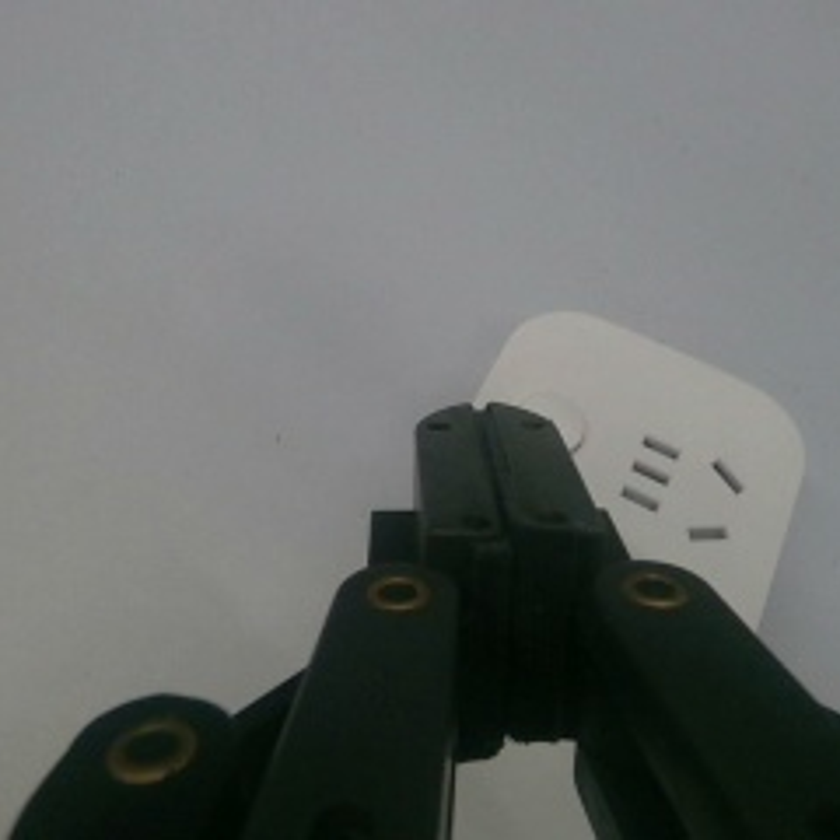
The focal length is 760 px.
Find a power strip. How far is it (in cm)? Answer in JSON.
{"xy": [691, 474], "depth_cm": 15.3}
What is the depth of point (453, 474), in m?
0.09
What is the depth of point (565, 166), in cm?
23.8
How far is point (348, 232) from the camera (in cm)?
22.0
